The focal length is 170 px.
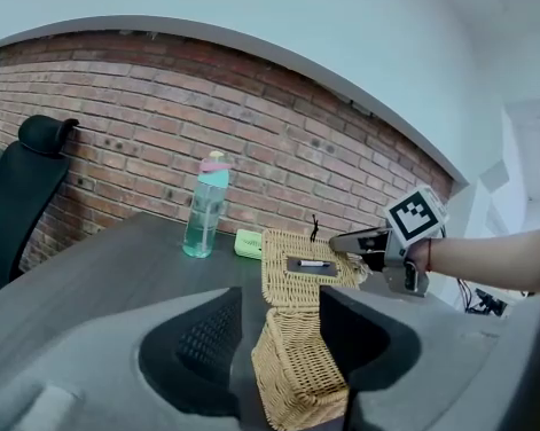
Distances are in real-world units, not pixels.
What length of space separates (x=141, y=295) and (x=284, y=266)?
0.256m

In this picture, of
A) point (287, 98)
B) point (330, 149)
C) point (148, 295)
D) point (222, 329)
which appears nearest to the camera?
point (222, 329)

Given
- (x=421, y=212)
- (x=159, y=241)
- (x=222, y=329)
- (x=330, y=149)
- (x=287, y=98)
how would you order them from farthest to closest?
(x=330, y=149), (x=287, y=98), (x=159, y=241), (x=421, y=212), (x=222, y=329)

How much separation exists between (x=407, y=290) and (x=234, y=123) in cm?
67.7

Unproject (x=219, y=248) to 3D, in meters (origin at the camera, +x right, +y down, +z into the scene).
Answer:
(-0.158, 0.103, 0.534)

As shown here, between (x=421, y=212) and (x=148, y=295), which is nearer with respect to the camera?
(x=421, y=212)

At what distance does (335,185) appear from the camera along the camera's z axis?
27.52 inches

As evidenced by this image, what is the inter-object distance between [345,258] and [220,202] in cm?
32.4

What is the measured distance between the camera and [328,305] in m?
0.103

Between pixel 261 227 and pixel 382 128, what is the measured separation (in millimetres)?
734

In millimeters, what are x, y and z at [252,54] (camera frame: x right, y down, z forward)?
(-77, -580, 480)

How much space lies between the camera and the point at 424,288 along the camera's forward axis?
0.208m

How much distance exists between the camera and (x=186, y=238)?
1.447 ft

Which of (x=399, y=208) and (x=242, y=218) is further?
(x=242, y=218)

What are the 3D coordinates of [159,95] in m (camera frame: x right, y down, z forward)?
(-0.417, -0.430, 0.502)

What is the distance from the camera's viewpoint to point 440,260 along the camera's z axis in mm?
178

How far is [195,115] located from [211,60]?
0.229 m

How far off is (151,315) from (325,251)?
0.285 metres

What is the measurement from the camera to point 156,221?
0.558 meters

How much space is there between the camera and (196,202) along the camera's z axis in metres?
0.416

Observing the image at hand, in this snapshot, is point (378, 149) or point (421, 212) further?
point (378, 149)

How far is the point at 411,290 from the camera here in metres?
0.208

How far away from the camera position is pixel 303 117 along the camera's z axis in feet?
1.995
